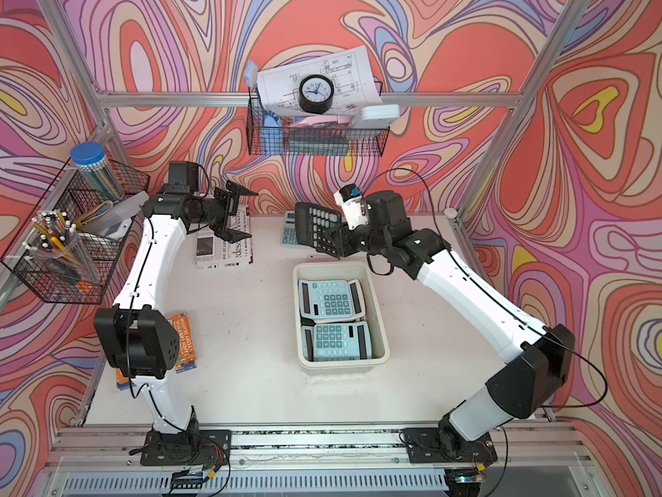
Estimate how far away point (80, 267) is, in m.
0.685
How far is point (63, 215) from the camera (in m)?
0.623
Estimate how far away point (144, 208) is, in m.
0.580
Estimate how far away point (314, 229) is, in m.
0.813
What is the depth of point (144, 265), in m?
0.513
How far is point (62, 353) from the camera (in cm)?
78.8
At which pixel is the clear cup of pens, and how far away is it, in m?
(54, 241), 0.573 m
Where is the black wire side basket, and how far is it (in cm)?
(69, 250), 62.6 cm
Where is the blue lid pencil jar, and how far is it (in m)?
(104, 181), 0.751 m
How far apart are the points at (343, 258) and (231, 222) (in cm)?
57.6
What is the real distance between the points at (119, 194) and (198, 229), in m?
0.264
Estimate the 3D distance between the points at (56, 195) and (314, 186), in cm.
76.8
